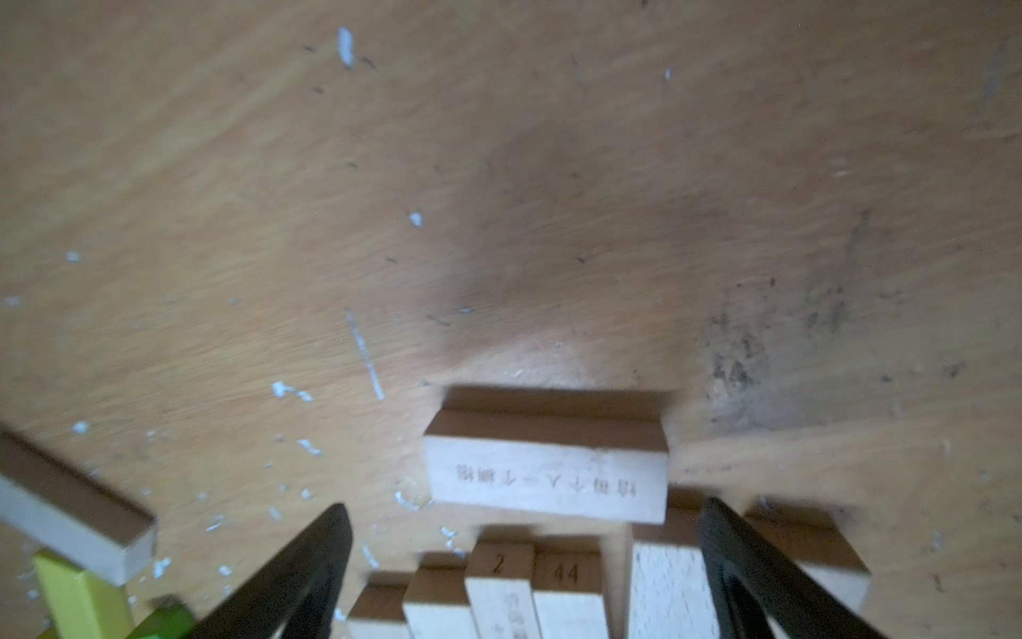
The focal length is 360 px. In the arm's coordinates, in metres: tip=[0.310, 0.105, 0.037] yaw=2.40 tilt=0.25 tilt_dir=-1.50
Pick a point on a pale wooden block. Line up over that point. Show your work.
Pale wooden block: at (527, 462)
Where the gripper would land: (524, 481)
Gap right in the picture ≈ 0.001 m
Gap up in the picture ≈ 0.006 m
Picture right, in the arm's axes = (cos(yaw), sin(yaw)) = (cos(2.40), sin(2.40)) = (-0.737, 0.675)
Picture up, in the arm's axes = (-sin(yaw), cos(yaw)) = (-0.675, -0.737)
Move = gap right * picture right + gap up * picture up = 0.001 * (-0.737, 0.675) + 0.006 * (-0.675, -0.737) = (-0.005, -0.004) m
Goal = tip + move = (0.310, 0.105) + (-0.005, -0.004) = (0.305, 0.101) m
Distance to move = sqrt((-0.005)^2 + (-0.004)^2) = 0.006 m
Lined up to begin with (within 0.02 m)? 0.006 < 0.02, so yes
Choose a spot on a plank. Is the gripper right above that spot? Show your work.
Plank: at (569, 575)
Where the gripper would land: (524, 481)
Gap right in the picture ≈ 0.015 m
Gap up in the picture ≈ -0.039 m
Picture right, in the arm's axes = (cos(yaw), sin(yaw)) = (cos(2.40), sin(2.40)) = (-0.737, 0.675)
Picture up, in the arm's axes = (-sin(yaw), cos(yaw)) = (-0.675, -0.737)
Move = gap right * picture right + gap up * picture up = 0.015 * (-0.737, 0.675) + (-0.039) * (-0.675, -0.737) = (0.015, 0.039) m
Goal = tip + move = (0.310, 0.105) + (0.015, 0.039) = (0.325, 0.144) m
Distance to move = sqrt(0.015^2 + 0.039^2) = 0.042 m
Lined up (within 0.02 m)? 0.042 >= 0.02, so no
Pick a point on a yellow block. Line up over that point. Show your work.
Yellow block: at (90, 608)
Where the gripper would land: (524, 481)
Gap right in the picture ≈ -0.230 m
Gap up in the picture ≈ -0.116 m
Picture right, in the arm's axes = (cos(yaw), sin(yaw)) = (cos(2.40), sin(2.40)) = (-0.737, 0.675)
Picture up, in the arm's axes = (-sin(yaw), cos(yaw)) = (-0.675, -0.737)
Move = gap right * picture right + gap up * picture up = -0.230 * (-0.737, 0.675) + (-0.116) * (-0.675, -0.737) = (0.248, -0.070) m
Goal = tip + move = (0.310, 0.105) + (0.248, -0.070) = (0.558, 0.035) m
Distance to move = sqrt(0.248^2 + (-0.070)^2) = 0.258 m
Lined up to begin with (within 0.02 m)? 0.258 >= 0.02, so no
